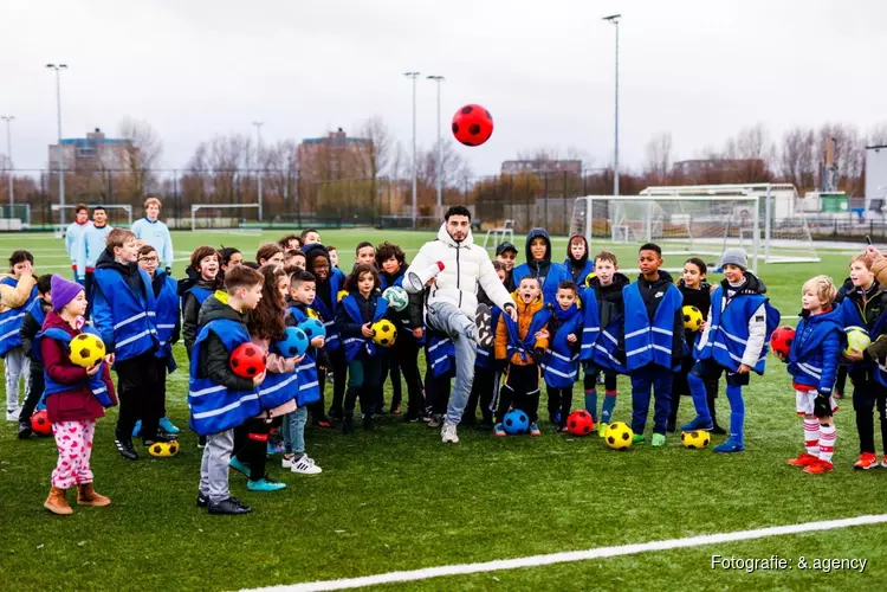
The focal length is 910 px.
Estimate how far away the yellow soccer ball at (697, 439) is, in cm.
793.4
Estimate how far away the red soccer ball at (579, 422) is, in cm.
835.2
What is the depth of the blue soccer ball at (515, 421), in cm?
835.9
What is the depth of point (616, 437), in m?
7.81
